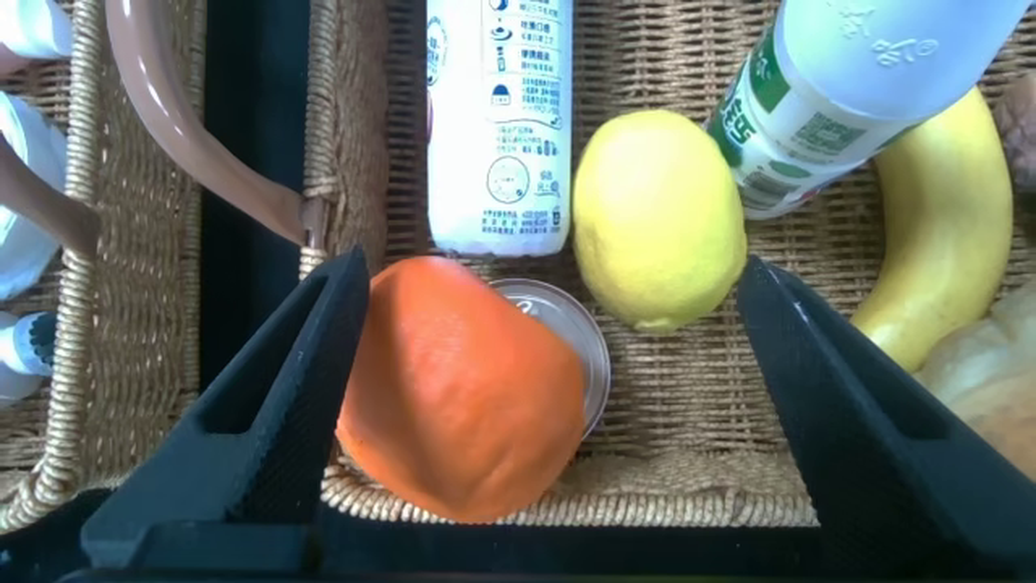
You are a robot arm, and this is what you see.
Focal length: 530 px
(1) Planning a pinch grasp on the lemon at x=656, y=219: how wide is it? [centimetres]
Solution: About 5.9 cm
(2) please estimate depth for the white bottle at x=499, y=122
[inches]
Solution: About 6.4 in
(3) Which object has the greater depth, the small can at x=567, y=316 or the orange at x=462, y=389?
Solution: The small can
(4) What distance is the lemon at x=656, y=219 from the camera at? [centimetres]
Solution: About 17.3 cm
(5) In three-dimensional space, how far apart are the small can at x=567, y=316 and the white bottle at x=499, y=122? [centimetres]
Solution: About 6.9 cm
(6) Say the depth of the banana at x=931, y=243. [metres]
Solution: About 0.191 m
